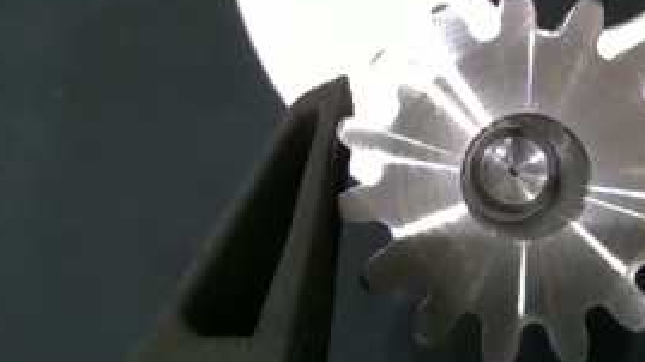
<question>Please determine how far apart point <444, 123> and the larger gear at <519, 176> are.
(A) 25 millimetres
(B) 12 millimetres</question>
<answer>B</answer>
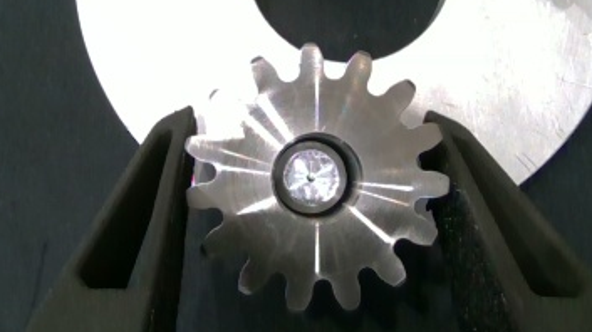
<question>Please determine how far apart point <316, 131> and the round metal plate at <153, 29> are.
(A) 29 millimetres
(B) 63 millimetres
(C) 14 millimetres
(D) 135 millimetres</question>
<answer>B</answer>
